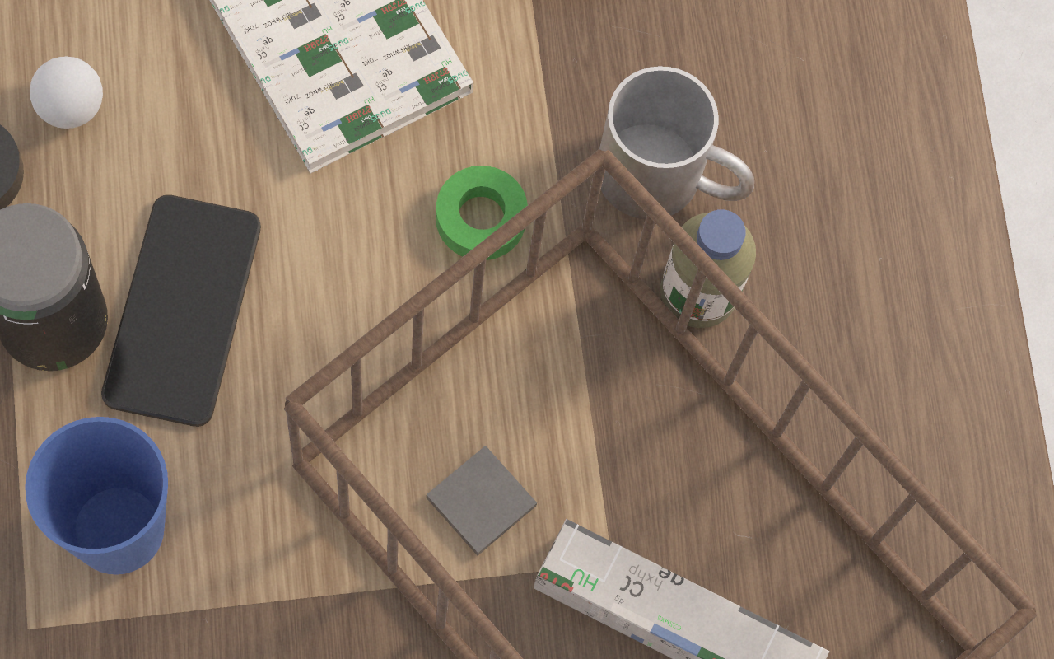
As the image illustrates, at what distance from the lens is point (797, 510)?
1.496m

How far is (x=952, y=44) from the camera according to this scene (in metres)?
1.616

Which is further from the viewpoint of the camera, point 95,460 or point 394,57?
point 394,57

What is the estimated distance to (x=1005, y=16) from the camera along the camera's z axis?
8.470ft

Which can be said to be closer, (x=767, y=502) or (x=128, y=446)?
(x=128, y=446)

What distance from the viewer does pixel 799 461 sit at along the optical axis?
4.903ft

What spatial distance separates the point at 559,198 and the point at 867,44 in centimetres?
32.8

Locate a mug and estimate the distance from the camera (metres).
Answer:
(667, 134), 1.575 metres

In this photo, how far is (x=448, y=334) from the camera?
1.509 meters

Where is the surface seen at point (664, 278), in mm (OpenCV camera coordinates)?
(93, -34, 1519)

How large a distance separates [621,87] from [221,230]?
290 mm

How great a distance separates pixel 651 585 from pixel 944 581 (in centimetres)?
18.6

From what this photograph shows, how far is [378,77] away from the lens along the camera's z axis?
1.561 meters

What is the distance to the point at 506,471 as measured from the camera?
1.483m

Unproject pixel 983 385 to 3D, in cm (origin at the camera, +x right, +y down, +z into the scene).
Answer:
(31.3, 3.9, 153.3)

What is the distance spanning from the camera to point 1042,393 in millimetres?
2435

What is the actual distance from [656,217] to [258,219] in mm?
294

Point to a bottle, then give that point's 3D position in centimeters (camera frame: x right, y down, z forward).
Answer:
[724,251], at (12.6, -5.0, 143.2)
